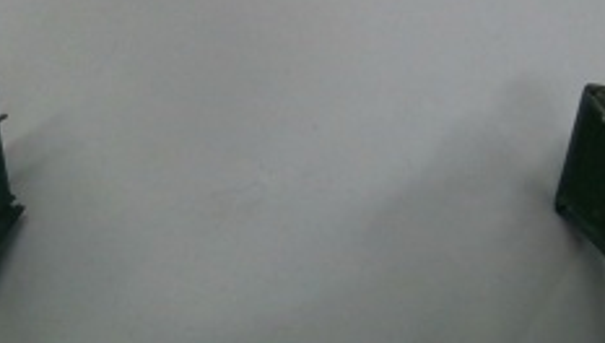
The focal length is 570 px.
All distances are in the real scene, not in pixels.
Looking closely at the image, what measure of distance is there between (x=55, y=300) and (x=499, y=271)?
72mm

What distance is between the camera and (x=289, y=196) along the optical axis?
0.098 meters

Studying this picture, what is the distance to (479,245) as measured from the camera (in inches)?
3.91

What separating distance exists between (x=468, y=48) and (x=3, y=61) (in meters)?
0.088

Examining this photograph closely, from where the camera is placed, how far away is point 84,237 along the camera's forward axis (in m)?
0.090

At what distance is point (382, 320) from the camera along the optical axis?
0.093 meters

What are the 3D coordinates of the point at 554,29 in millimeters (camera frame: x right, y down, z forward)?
(50, -28, 115)

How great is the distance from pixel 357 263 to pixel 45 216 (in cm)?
5.2

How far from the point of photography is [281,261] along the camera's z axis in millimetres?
94

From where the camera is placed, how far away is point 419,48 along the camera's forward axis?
0.110 m

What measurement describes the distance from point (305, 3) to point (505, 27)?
0.131ft

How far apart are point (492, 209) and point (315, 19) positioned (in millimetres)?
47

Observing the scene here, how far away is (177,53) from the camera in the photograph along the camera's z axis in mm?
103

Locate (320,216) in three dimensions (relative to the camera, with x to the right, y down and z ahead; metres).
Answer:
(0.003, 0.007, 0.097)

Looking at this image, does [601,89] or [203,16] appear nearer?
[601,89]

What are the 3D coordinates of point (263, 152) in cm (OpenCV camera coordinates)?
(-0.7, -0.4, 10.0)

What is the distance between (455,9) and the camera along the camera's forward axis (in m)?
0.114

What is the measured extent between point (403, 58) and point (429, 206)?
0.029 meters

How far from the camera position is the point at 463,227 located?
0.100 meters
